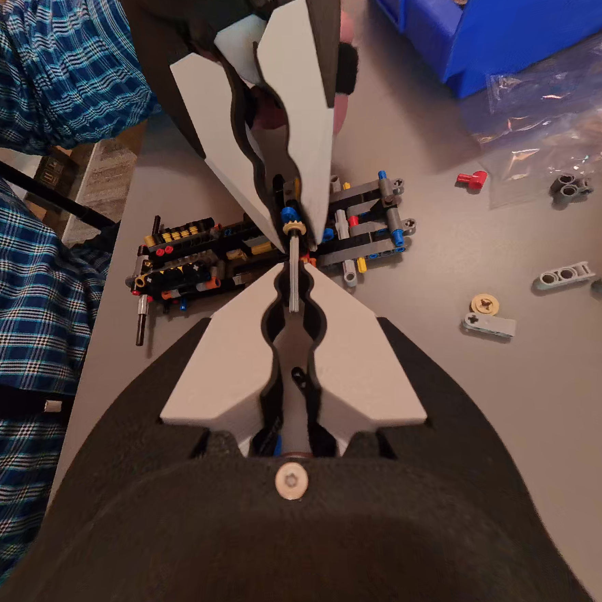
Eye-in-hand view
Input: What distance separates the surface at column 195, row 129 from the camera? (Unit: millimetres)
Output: Approximately 131 mm.
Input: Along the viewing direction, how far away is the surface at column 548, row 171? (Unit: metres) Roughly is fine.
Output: Close to 0.16 m.
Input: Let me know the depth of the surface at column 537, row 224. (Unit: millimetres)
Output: It's roughly 157 mm from the lens.
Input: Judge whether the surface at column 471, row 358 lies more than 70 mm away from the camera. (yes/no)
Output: Yes.
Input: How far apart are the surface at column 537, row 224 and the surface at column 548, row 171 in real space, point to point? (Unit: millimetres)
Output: Best guess: 30 mm.
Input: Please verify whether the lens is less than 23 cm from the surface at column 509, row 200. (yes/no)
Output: Yes.
